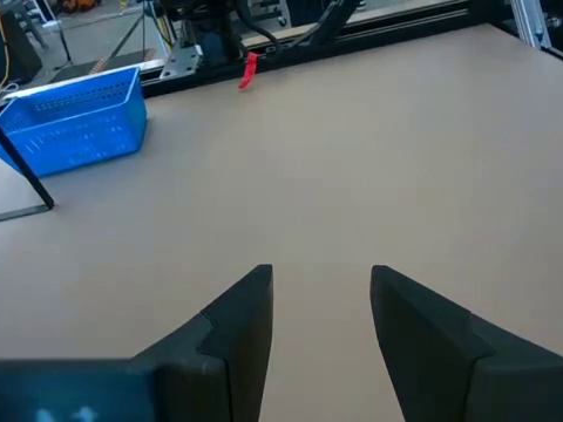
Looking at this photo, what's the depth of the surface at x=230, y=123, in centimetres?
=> 47.1 centimetres
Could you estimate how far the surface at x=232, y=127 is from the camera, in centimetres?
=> 46.1 centimetres
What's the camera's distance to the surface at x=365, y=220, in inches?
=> 11.7 inches
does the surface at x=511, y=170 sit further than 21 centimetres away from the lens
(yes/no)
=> Yes
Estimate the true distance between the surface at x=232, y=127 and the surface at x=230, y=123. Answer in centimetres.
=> 1.2 centimetres
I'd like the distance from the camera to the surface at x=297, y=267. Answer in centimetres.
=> 27.3 centimetres
